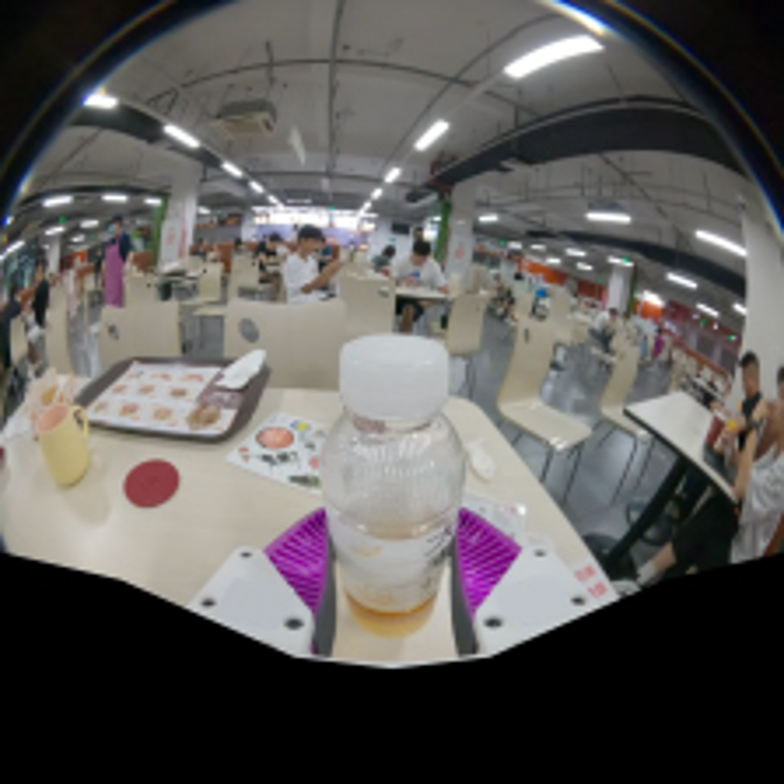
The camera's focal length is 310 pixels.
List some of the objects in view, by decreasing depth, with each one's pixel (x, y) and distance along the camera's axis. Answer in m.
1. beige chair: [208, 288]; 2.852 m
2. beige chair: [463, 337]; 1.971 m
3. beige chair: [369, 302]; 1.733 m
4. beige chair: [614, 397]; 1.581 m
5. beige chair: [519, 400]; 1.472 m
6. beige chair: [302, 344]; 0.826 m
7. crumpled white napkin: [236, 376]; 0.539 m
8. brown serving tray: [243, 404]; 0.447 m
9. crumpled white napkin: [481, 463]; 0.443 m
10. dark red round coaster: [152, 484]; 0.282 m

